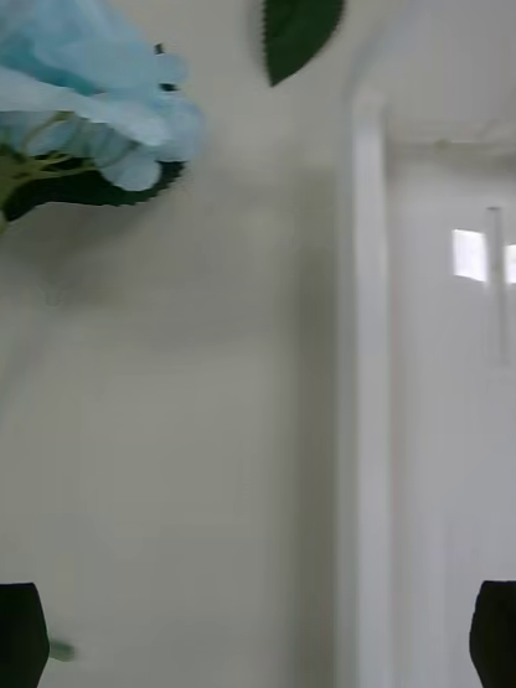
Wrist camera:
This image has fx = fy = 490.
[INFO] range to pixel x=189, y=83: 24.9 centimeters
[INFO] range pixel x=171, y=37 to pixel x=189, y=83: 2.8 centimeters
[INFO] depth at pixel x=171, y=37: 25.2 centimeters
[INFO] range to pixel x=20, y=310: 23.2 centimeters
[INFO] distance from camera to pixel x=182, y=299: 23.3 centimeters
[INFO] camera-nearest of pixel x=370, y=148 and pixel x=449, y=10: Pixel x=370, y=148
